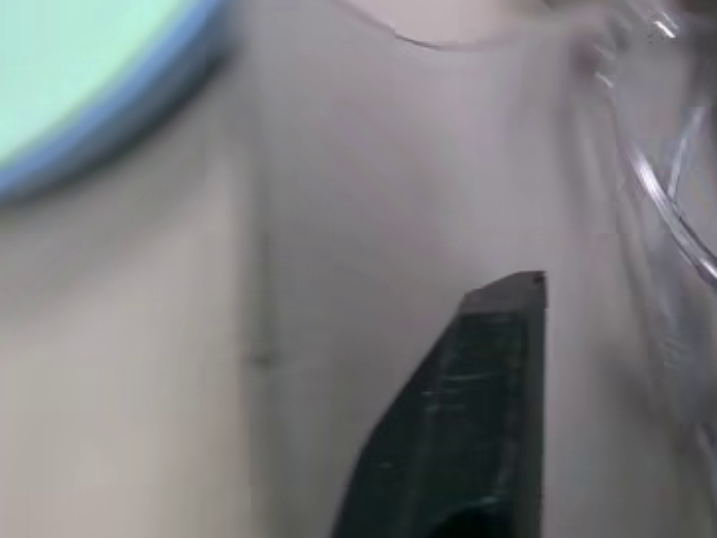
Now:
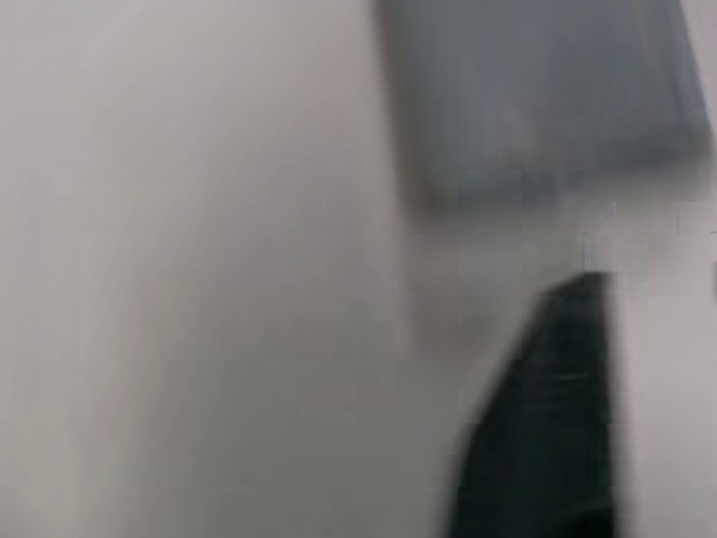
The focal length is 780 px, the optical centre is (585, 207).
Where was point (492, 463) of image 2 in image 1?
on the gripper
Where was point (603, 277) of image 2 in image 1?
on the gripper
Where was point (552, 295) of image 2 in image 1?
on the gripper
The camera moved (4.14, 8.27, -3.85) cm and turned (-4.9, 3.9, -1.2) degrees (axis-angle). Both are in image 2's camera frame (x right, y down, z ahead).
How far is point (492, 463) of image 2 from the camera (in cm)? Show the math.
Same point in image 1: it moves with the camera, so can't triangulate
Depth by eye ≈ 6.7 cm
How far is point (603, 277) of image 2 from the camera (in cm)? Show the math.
Same point in image 1: it moves with the camera, so can't triangulate
Depth by eye ≈ 9.5 cm
